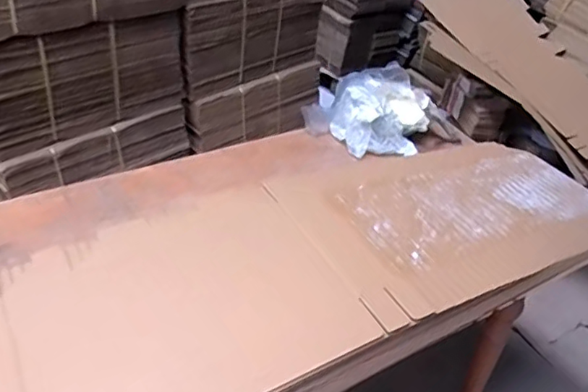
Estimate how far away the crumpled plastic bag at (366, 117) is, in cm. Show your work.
Edge pixels: (302, 108), (427, 107)
Actual span: about 30.7 cm
Span in the image = sqrt((427 - 302)^2 + (108 - 107)^2) = 125 px
Focal length: about 560 px
Distance from the camera = focal length * actual span / span in the image = 560 * 30.7 / 125 = 137.5 cm
